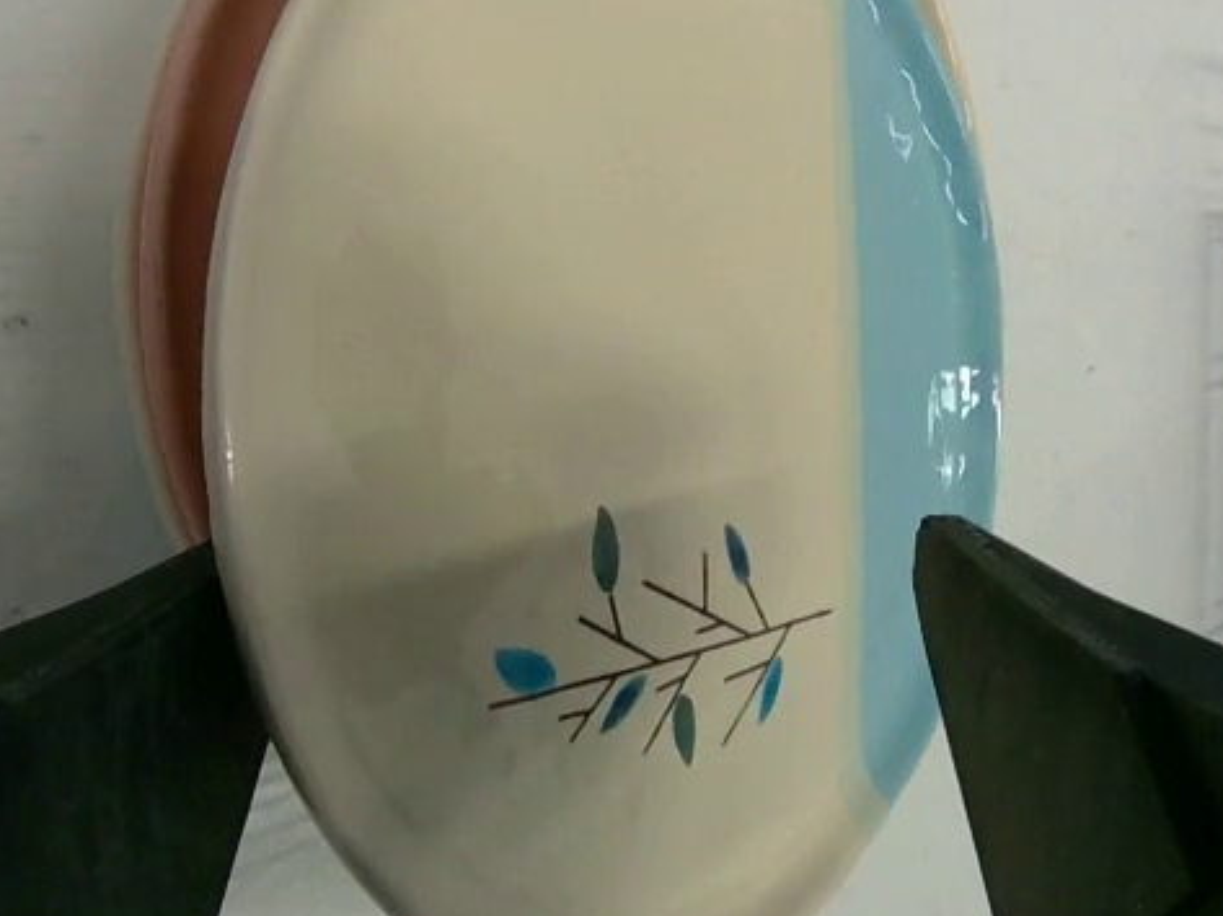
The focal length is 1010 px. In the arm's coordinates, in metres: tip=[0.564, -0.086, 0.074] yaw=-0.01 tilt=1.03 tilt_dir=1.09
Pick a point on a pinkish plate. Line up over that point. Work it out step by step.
Pinkish plate: at (177, 205)
Spot straight below the gripper: (579, 530)
Offset right in the image ≈ -0.053 m
Offset up in the image ≈ 0.046 m
Image right, in the arm's axes = (cos(yaw), sin(yaw)) = (cos(-0.01), sin(-0.01)) = (1.000, -0.010)
Image up, in the arm's axes = (-sin(yaw), cos(yaw)) = (0.010, 1.000)
Move = offset right · image right + offset up · image up = -0.053 · (1.000, -0.010) + 0.046 · (0.010, 1.000) = (-0.053, 0.047) m
Goal = tip + move = (0.564, -0.086) + (-0.053, 0.047) = (0.511, -0.039) m
Distance to move = √((-0.053)² + 0.047²) = 0.071 m
Lined up already (within 0.02 m)? 0.071 ≥ 0.02, so no
